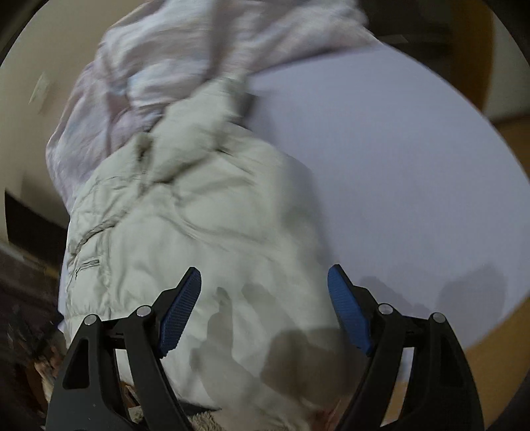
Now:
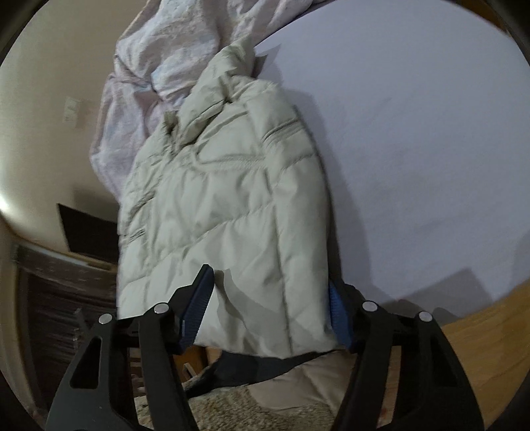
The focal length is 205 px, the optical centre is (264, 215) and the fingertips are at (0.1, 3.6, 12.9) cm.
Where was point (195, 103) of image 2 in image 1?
[182, 141]
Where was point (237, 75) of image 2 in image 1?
[234, 121]
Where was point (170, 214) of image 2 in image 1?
[143, 267]
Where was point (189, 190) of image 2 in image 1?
[174, 251]
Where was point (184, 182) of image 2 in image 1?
[166, 237]
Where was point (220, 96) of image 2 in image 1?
[211, 142]
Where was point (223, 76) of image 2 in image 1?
[219, 119]
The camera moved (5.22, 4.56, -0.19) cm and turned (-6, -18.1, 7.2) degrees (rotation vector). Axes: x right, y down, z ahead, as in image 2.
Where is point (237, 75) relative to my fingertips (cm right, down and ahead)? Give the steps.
In image 1: (234, 121)
Lens distortion: large, but it has little effect on this depth
Corrected for the turn = (234, 121) rotated by (6, 18.1, -7.2) degrees = (286, 95)
Parallax in x = 286 - 237 = 49 px
Pixels from centre = 286 - 264 = 22 px
Depth = (focal length * move right - pixels from centre * move ahead) / parallax = (205 * 5.22 - 22 * (-0.19)) / 49 = (1070.1 - (-4.18)) / 49 = 1074.28 / 49 = 21.9 cm
Right of the camera ~ -3.5 cm
Down from the camera ~ -18.3 cm
Offset = (right, down, depth) - fingertips = (-3.5, -18.3, 21.9) - (0.1, 3.6, 12.9) = (-3.6, -21.9, 9.0) cm
Is that point where the fingertips would close? no
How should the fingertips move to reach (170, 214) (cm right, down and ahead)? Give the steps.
In image 1: (143, 267)
Lens distortion: too large to triangulate
Depth by eye ~ 21.2 cm
Right of the camera ~ -10.5 cm
Down from the camera ~ -0.2 cm
Offset = (right, down, depth) - fingertips = (-10.5, -0.2, 21.2) - (0.1, 3.6, 12.9) = (-10.6, -3.8, 8.3) cm
Is that point where the fingertips would close? no
